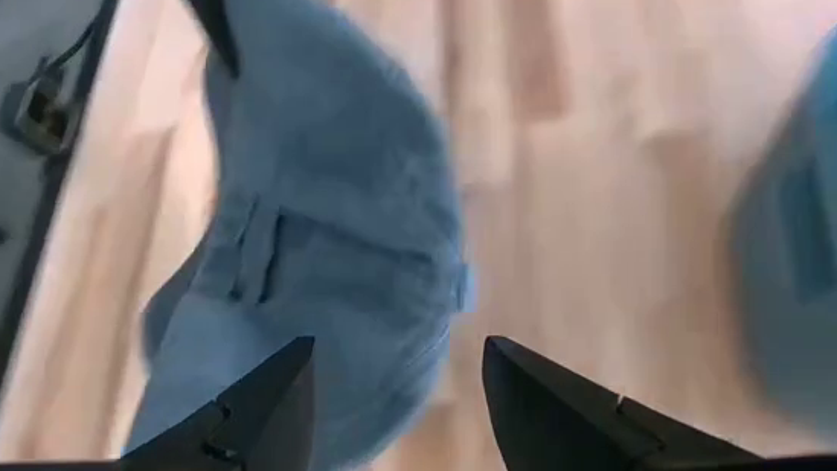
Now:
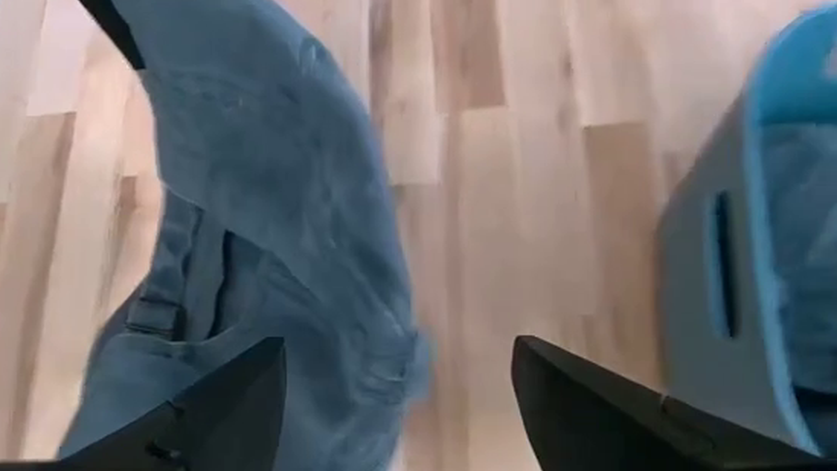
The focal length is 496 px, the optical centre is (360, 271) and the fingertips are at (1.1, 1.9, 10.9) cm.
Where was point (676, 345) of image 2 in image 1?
[756, 326]
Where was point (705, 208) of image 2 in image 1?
[771, 195]
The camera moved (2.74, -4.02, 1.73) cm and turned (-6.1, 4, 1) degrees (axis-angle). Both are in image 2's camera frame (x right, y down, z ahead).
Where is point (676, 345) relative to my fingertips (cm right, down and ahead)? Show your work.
Match in image 1: (756, 326)
Lens distortion: small
Without the rotation = (756, 326) rotated by (6.1, -4, -1) degrees = (701, 265)
Shift in y = 265 − 345 = -80 px
Pixels from centre = 265 − 271 = -6 px
Depth = (focal length × move down − pixels from centre × move ahead) ÷ shift = (496 × (-4.02) − (-6) × 1.73) ÷ (-80) = (-1993.92 − (-10.38)) ÷ (-80) = -1983.54 ÷ (-80) = 24.8 cm
Right of the camera = (x − centre x) × depth ÷ focal length = (676 − 360) × 24.8 ÷ 496 = 15.8 cm
Down from the camera = (y − centre y) × depth ÷ focal length = (345 − 271) × 24.8 ÷ 496 = 3.7 cm
From the fingertips = (right, down, depth) − fingertips = (15.8, 3.7, 24.8) − (1.1, 1.9, 10.9) = (14.7, 1.8, 13.9) cm
Between the fingers? no
